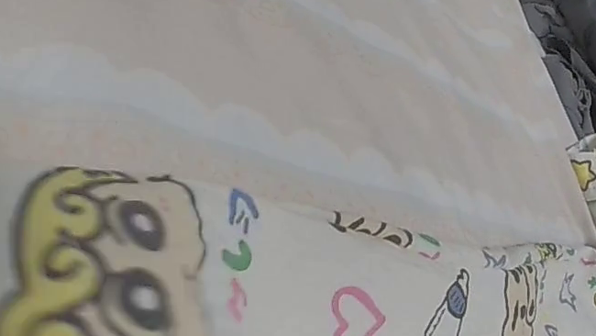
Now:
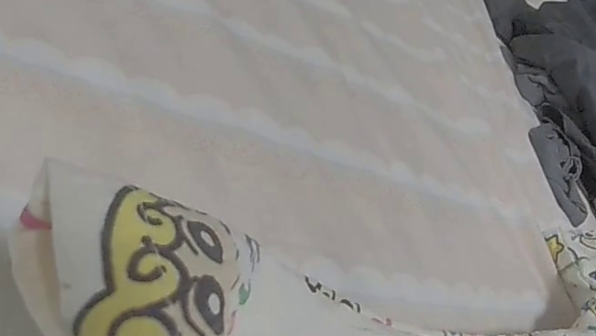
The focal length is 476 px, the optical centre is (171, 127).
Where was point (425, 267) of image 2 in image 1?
[471, 177]
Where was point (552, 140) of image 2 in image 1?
[563, 70]
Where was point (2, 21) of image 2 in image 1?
out of view
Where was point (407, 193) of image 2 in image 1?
[444, 93]
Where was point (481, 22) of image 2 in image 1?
out of view
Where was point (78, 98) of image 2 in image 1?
out of view
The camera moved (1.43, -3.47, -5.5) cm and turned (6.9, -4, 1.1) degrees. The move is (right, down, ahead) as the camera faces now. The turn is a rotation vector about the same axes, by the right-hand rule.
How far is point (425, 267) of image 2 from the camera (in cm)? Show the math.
Match in image 1: (471, 177)
Lens distortion: too large to triangulate
Depth by eye: about 24.5 cm
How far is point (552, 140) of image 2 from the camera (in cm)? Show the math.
Match in image 1: (563, 70)
Lens distortion: too large to triangulate
Depth by eye: about 43.3 cm
